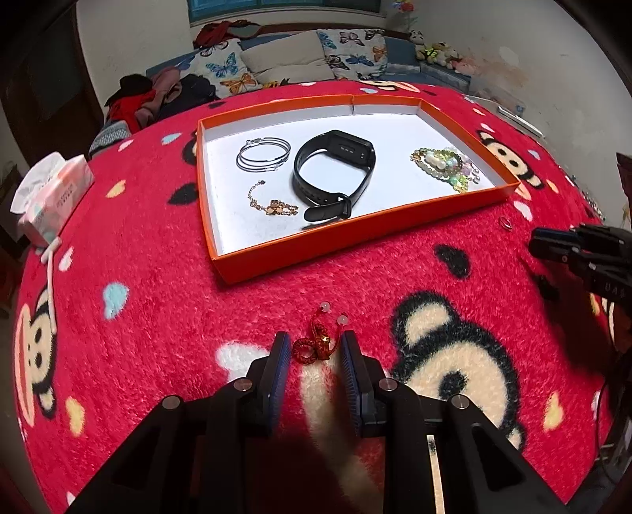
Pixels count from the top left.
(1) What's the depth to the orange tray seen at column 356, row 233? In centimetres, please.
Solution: The camera is 14.5 cm from the orange tray seen at column 356, row 233.
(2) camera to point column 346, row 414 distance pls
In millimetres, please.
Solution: Somewhere near 109 mm.
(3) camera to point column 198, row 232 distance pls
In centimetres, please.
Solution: It's about 16.5 cm away.
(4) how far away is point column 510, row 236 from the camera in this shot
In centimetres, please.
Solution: Looks like 17.9 cm.
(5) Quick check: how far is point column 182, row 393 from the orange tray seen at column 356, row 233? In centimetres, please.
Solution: About 14.0 cm apart.
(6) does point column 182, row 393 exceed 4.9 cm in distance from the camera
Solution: Yes
